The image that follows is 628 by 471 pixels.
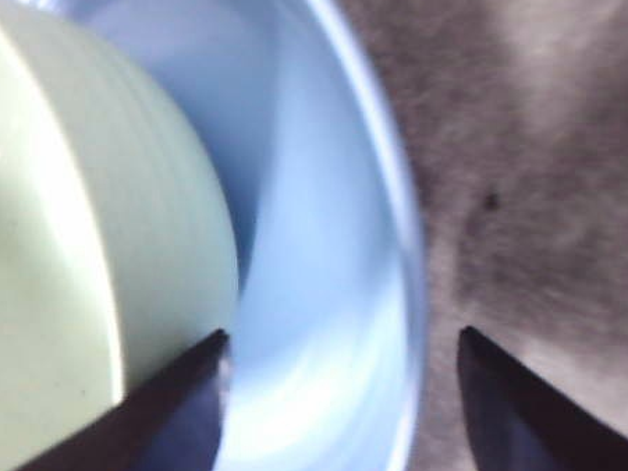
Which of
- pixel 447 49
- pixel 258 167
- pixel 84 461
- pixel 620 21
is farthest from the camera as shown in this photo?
pixel 258 167

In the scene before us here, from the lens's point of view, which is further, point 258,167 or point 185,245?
point 258,167

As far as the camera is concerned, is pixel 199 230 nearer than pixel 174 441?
No

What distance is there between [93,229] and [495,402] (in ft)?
0.244

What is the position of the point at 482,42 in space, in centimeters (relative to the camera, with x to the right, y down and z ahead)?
(3.5, -4.0, 12.7)

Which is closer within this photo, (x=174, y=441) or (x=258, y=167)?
(x=174, y=441)

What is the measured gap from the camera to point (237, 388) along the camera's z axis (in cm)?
18.7

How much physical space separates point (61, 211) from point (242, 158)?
7.0 centimetres

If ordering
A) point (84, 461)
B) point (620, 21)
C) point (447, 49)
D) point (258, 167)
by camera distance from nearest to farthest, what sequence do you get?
1. point (84, 461)
2. point (620, 21)
3. point (447, 49)
4. point (258, 167)

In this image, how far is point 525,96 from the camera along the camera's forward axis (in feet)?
0.407

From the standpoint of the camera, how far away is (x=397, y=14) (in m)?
0.138

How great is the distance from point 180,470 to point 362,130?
0.078 metres

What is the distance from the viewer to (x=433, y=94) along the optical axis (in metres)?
0.136

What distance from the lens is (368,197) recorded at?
0.450 feet

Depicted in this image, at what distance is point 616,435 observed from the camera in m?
0.082

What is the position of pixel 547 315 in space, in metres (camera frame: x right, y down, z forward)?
(0.049, 0.017, 0.130)

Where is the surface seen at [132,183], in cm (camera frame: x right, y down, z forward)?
(-3.6, -1.0, 12.6)

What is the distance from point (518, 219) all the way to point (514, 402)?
0.161 ft

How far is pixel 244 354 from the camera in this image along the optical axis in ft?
0.600

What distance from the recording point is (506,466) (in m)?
0.096

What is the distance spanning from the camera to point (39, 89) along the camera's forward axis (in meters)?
0.115

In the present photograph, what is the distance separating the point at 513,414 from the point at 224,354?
54 millimetres

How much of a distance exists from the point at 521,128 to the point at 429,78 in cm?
2.4
